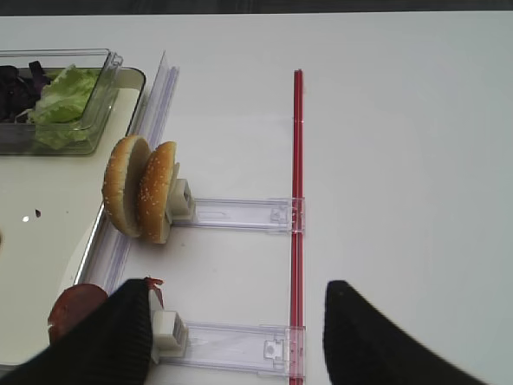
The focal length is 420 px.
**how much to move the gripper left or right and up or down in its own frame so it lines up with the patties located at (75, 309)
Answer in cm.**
11.6 centimeters left, 11.6 centimeters down.

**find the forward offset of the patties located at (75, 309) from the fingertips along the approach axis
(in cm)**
15.8 centimeters.

